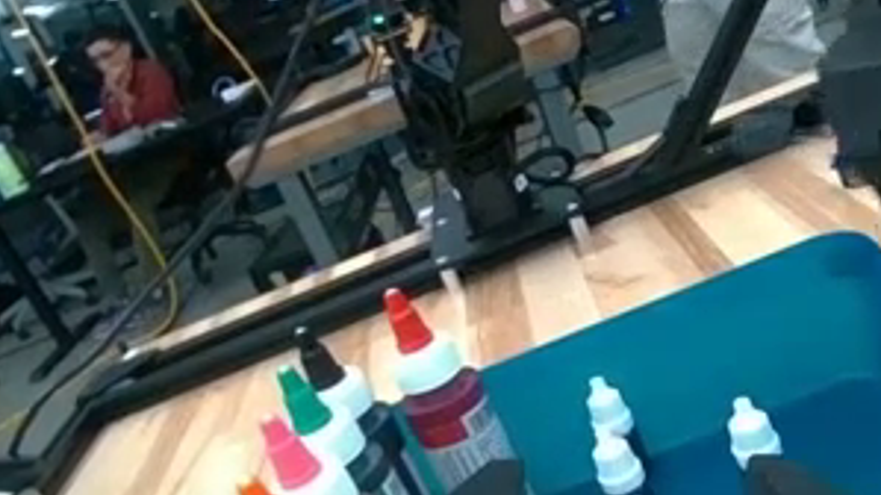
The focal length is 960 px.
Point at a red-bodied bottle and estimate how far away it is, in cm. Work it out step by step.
Pixel: (461, 431)
Edges: (403, 397), (470, 367)
Size in the image = sqrt((470 - 403)^2 + (397 - 367)^2) = 73 px
Real size: about 3.0 cm
Distance from the camera = focal length * real size / size in the image = 960 * 3.0 / 73 = 39.5 cm
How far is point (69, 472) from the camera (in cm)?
68.6
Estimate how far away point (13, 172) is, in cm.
333.4
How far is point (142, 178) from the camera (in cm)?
346.6
